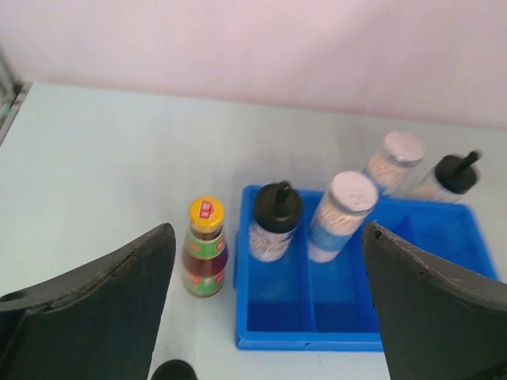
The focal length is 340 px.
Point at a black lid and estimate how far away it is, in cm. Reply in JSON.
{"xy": [278, 202], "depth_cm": 40.7}
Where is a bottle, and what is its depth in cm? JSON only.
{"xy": [206, 249], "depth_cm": 33.9}
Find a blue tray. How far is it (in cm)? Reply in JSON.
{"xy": [306, 310], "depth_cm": 42.5}
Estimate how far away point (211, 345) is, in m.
0.420
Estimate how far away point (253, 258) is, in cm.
48.9
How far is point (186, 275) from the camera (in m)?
0.399
